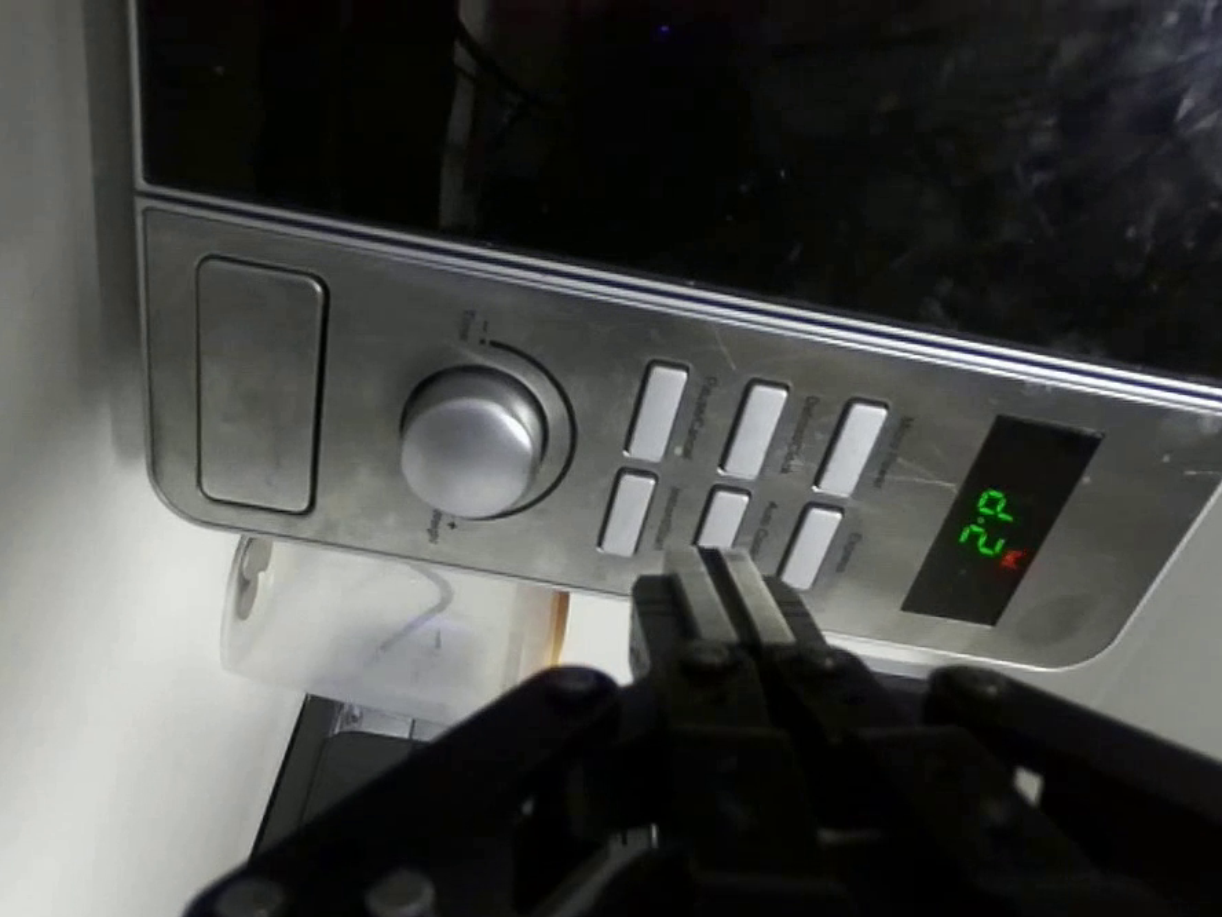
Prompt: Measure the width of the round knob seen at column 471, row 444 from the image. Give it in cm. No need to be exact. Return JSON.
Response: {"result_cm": 3}

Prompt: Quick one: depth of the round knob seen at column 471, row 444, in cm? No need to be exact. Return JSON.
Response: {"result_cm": 21}

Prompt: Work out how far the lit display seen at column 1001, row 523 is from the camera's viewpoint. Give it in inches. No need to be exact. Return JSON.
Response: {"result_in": 9}

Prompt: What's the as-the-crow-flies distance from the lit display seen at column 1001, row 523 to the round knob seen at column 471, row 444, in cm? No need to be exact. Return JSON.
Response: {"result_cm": 12}

